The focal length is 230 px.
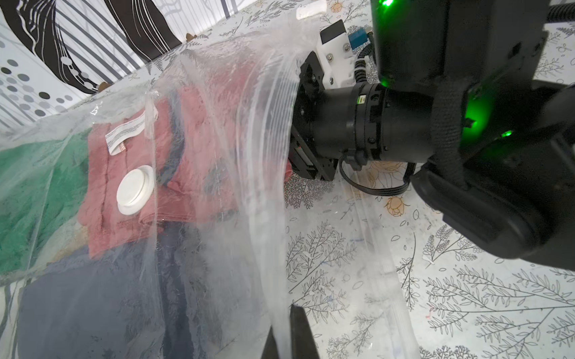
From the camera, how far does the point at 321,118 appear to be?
0.18 meters

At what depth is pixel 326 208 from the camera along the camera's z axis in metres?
0.24

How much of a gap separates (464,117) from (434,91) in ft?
0.07

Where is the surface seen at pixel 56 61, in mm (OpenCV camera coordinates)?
(-366, -174, 365)

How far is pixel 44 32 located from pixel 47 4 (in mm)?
38

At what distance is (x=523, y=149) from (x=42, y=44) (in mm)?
555

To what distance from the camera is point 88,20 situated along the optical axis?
349 millimetres

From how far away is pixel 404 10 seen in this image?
0.11 m

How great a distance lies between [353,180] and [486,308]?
14.9 centimetres

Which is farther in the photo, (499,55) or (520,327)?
(520,327)

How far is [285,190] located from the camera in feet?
0.84

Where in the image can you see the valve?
[134, 190]

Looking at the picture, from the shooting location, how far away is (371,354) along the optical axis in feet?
0.60

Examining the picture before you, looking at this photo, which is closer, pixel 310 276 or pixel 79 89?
pixel 310 276

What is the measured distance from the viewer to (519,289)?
0.18 m

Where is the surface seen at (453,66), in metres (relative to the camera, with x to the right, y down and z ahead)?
(0.079, -0.051, 0.111)

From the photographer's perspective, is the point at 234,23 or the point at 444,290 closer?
the point at 444,290

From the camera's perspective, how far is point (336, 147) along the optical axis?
0.19m
